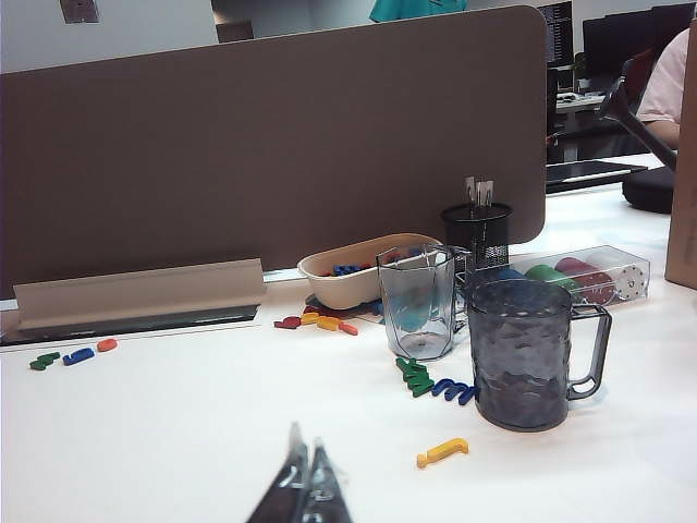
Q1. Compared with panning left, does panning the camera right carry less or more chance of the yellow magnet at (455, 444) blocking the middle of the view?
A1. more

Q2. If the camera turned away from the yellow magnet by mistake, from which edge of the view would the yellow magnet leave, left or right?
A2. right

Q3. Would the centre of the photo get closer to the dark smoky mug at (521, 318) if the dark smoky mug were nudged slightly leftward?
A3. yes

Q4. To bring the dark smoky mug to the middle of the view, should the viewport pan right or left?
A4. right

